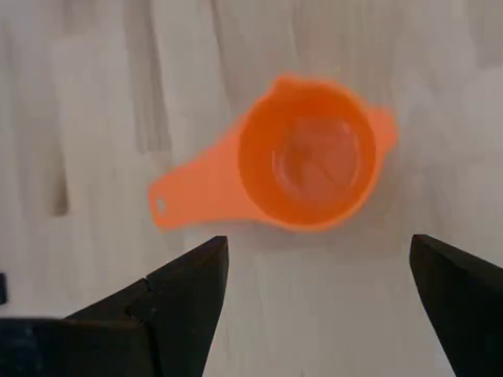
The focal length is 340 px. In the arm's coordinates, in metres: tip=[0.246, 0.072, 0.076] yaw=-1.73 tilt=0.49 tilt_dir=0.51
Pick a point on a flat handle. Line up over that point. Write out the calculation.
Flat handle: pixel (195, 194)
Where the gripper would land: (353, 225)
Gap right in the image: about -0.078 m
Gap up in the image: about 0.018 m
Image right, in the arm's axes = (cos(yaw), sin(yaw)) = (cos(-1.73), sin(-1.73)) = (-0.159, -0.987)
Image up, in the arm's axes = (-sin(yaw), cos(yaw)) = (0.987, -0.159)
Move = gap right * image right + gap up * image up = -0.078 * (-0.159, -0.987) + 0.018 * (0.987, -0.159) = (0.030, 0.074) m
New position = tip + move = (0.246, 0.072) + (0.030, 0.074) = (0.276, 0.146) m
Length of the move = sqrt(0.030^2 + 0.074^2) = 0.080 m
Lined up before moving (within 0.02 m)? 0.080 >= 0.02, so no
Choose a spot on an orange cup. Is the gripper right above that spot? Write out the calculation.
Orange cup: pixel (308, 157)
Where the gripper would land: (353, 225)
Gap right in the image: about -0.024 m
Gap up in the image: about 0.039 m
Image right, in the arm's axes = (cos(yaw), sin(yaw)) = (cos(-1.73), sin(-1.73)) = (-0.159, -0.987)
Image up, in the arm's axes = (-sin(yaw), cos(yaw)) = (0.987, -0.159)
Move = gap right * image right + gap up * image up = -0.024 * (-0.159, -0.987) + 0.039 * (0.987, -0.159) = (0.042, 0.017) m
New position = tip + move = (0.246, 0.072) + (0.042, 0.017) = (0.288, 0.089) m
Length of the move = sqrt(0.042^2 + 0.017^2) = 0.045 m
Lined up (within 0.02 m)? 0.045 >= 0.02, so no
